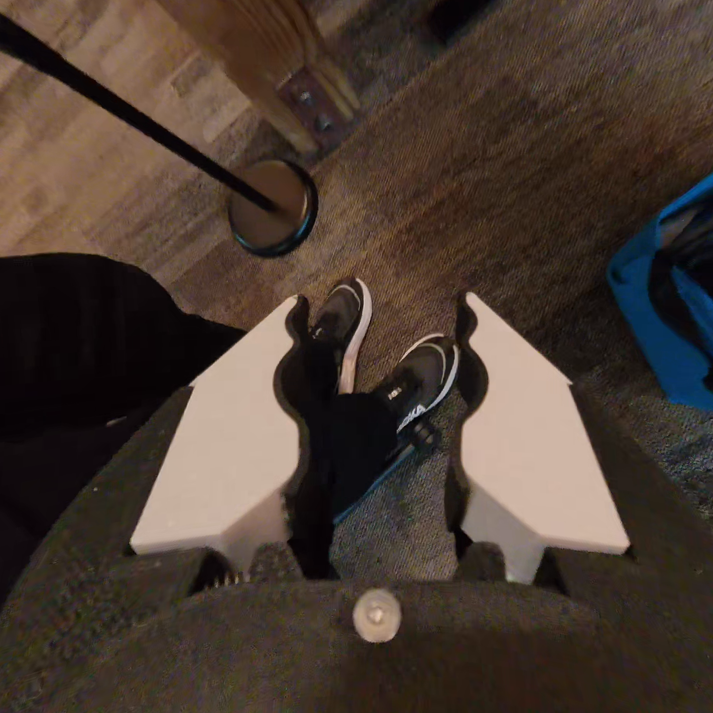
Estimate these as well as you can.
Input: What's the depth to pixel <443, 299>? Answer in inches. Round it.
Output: About 34 inches.
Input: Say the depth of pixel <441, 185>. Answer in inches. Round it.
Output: About 35 inches.
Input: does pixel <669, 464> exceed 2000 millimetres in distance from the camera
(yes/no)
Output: No.
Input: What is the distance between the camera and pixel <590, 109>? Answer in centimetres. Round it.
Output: About 77 centimetres.
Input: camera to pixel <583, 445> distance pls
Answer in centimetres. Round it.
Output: About 8 centimetres.
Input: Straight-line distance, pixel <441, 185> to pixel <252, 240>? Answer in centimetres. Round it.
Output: About 48 centimetres.
